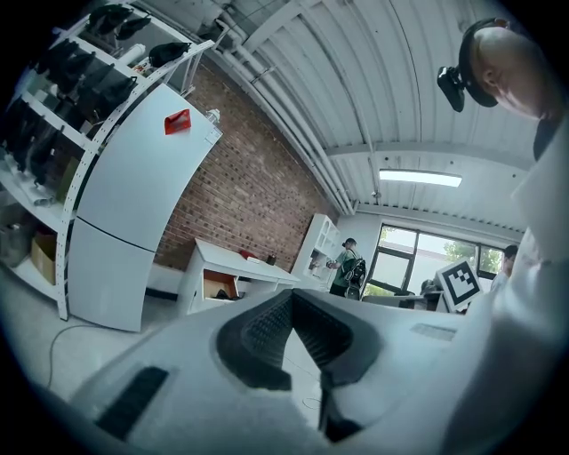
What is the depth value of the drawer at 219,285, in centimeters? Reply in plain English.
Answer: The drawer at 219,285 has a depth from the camera of 98.9 centimeters.
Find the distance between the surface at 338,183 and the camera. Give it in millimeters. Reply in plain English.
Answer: The camera sees the surface at 338,183 at a depth of 2363 millimeters.
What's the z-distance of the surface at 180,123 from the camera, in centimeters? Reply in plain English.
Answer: The surface at 180,123 sits 51.5 centimeters from the camera.
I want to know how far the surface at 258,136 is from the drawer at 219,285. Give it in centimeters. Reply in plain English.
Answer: Between the surface at 258,136 and the drawer at 219,285, the distance is 175.3 centimeters.
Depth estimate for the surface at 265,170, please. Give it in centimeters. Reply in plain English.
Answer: Seen from the camera, the surface at 265,170 lies at a depth of 172.6 centimeters.
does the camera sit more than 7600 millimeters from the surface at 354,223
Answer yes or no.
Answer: No.
